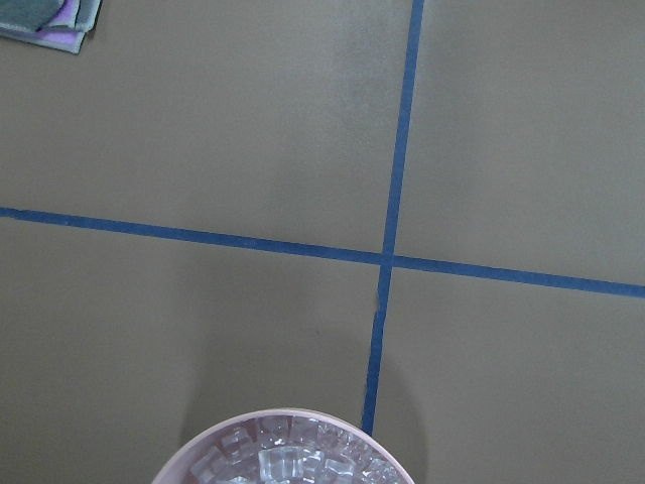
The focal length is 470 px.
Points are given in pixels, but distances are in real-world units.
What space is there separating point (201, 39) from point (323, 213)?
0.20m

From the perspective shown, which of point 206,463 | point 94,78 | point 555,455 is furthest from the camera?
point 94,78

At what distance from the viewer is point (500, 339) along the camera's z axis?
1.285 feet

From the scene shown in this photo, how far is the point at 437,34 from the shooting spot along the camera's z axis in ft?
1.38

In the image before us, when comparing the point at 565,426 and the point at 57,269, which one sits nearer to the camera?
the point at 565,426

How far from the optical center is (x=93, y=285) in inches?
16.27

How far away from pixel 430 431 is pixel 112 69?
1.413 feet

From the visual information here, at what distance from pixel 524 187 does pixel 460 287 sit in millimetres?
104

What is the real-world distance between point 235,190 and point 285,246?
0.07 meters

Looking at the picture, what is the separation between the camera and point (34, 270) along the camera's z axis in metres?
0.42

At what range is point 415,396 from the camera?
0.39 metres

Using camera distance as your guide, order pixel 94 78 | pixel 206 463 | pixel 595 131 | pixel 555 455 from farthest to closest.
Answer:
pixel 94 78
pixel 595 131
pixel 555 455
pixel 206 463

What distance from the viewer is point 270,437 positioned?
33.4 cm

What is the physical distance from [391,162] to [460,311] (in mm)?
141

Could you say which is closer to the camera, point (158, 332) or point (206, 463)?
point (206, 463)

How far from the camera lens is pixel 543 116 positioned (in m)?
0.41

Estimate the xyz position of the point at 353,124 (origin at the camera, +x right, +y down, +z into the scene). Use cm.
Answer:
(2.6, -10.4, 41.7)

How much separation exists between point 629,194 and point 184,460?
411 mm

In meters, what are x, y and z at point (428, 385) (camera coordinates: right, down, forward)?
(0.088, 0.122, 0.390)

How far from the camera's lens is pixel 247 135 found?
1.382ft

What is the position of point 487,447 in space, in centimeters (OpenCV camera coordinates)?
(13.5, 17.0, 38.3)

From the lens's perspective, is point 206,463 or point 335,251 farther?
point 335,251

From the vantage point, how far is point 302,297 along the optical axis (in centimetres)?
40.3
